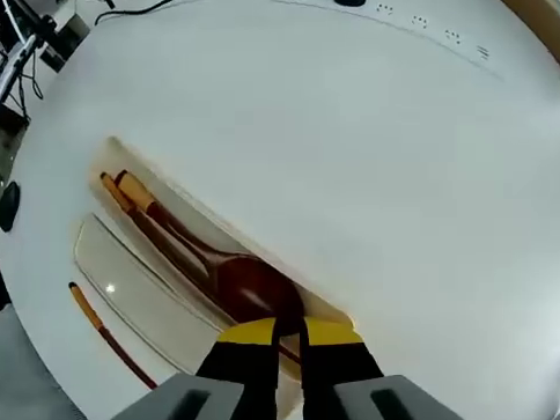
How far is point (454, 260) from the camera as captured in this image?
5.34 inches

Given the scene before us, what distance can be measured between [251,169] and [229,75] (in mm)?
98

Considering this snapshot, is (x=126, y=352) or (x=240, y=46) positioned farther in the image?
(x=240, y=46)

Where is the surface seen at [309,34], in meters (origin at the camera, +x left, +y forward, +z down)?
(-0.028, 0.193, -0.172)

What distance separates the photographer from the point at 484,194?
0.459ft

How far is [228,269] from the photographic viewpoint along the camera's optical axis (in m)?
0.139

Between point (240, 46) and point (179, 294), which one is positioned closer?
point (179, 294)

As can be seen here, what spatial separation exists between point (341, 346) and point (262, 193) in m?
0.112

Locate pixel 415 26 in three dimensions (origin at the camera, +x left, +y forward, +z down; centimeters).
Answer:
(-15.0, 18.2, -20.5)

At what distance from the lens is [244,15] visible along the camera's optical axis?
0.214 meters

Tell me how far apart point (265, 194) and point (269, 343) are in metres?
0.101

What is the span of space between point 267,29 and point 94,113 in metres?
0.229

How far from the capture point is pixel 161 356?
15.1cm

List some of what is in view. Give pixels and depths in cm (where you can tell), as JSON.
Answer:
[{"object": "clear lid", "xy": [139, 287]}, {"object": "white table", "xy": [388, 148], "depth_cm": 15.9}, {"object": "dark brown spoon", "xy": [205, 252], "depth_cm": 15.6}, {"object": "chopstick", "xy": [110, 338], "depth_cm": 15.9}]

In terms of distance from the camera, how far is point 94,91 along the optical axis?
0.234 m

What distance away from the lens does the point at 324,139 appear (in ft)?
0.548

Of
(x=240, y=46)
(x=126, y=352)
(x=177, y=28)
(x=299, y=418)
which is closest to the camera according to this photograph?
(x=299, y=418)

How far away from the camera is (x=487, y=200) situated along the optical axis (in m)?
0.138
